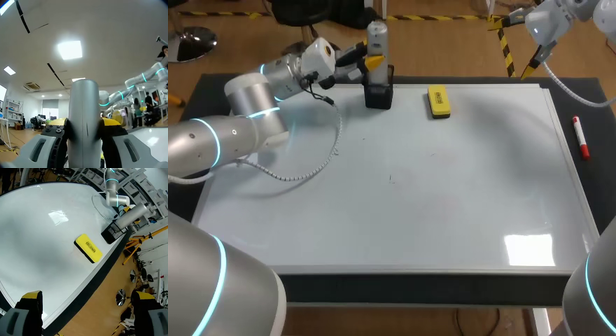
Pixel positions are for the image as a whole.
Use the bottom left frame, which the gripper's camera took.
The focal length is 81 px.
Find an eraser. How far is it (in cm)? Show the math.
Pixel: (88, 248)
Opposite edges: (78, 236), (99, 260)
Size in pixels = sqrt((99 - 78)**2 + (260 - 236)**2) = 32 px
Physical size ~ 11.3 cm
Distance from the camera = focal length * physical size / size in pixels = 81 * 11.3 / 32 = 28.6 cm
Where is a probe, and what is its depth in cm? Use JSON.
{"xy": [130, 215], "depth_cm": 25.4}
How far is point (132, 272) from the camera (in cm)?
197.6
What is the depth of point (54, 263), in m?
0.225
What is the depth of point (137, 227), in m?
1.728
